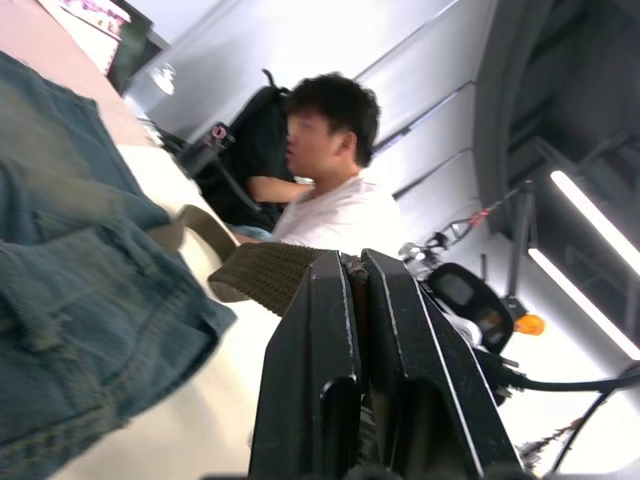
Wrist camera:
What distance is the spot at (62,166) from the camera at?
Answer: 33.6cm
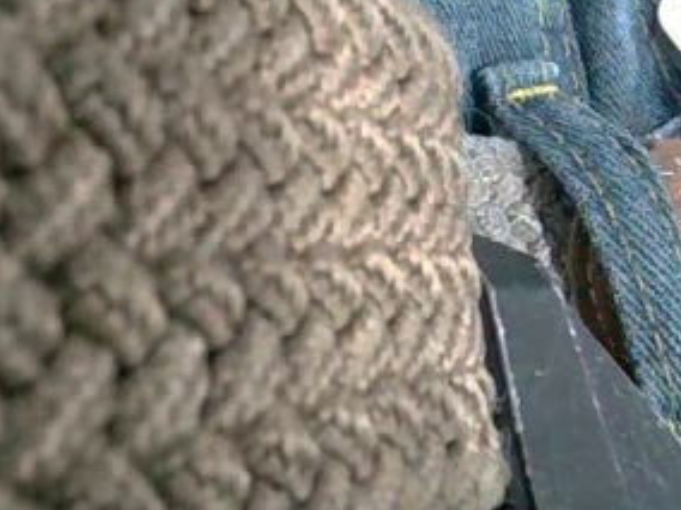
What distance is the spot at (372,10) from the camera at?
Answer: 6.4cm
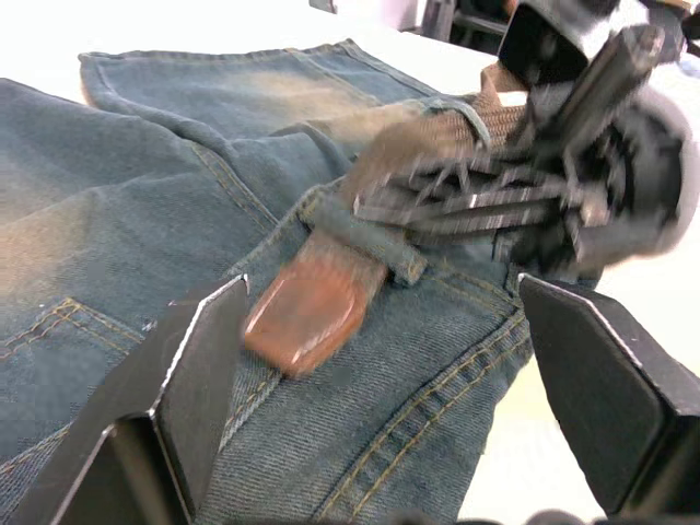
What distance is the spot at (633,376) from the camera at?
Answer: 6.4cm
